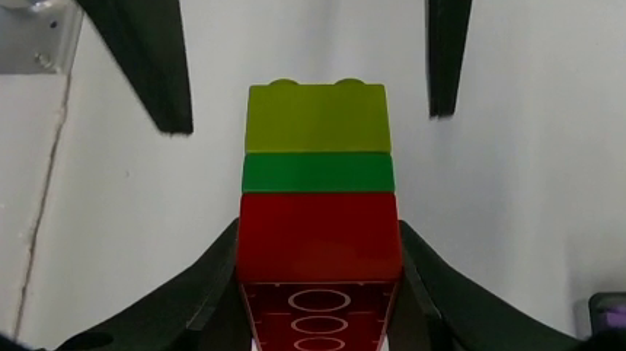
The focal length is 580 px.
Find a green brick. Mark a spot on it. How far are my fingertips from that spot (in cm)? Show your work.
Where the fingertips would meet: pixel (320, 234), depth: about 14.9 cm
Green brick: pixel (318, 172), depth: about 12.0 cm
Ahead = object depth - fingertip depth = 12.0 - 14.9 = -2.9 cm
Right of the fingertips: about 0.0 cm
Down from the fingertips: about -1.7 cm
Straight-line distance = sqrt(ahead^2 + right^2 + down^2) = sqrt((-2.9)^2 + 0.0^2 + (-1.7)^2) = 3.4 cm
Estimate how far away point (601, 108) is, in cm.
34.7
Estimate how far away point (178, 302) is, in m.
0.09
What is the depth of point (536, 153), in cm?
34.8
